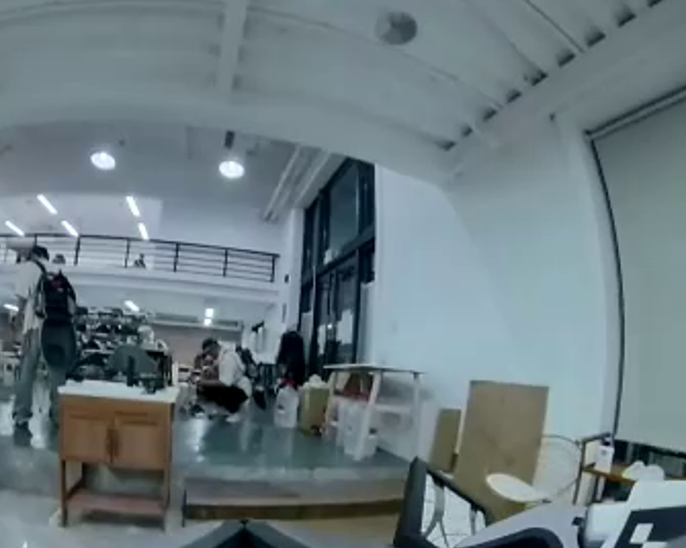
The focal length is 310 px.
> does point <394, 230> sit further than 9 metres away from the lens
No.
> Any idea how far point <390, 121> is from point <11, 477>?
3.76 metres.
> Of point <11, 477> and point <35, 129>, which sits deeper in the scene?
Point <35, 129>.
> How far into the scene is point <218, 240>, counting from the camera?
6.75 metres.
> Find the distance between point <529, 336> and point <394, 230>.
1.97 metres.
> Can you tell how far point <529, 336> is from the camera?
2.00 metres.
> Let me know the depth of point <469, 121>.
2.58 metres.
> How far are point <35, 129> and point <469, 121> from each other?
7.25 metres.
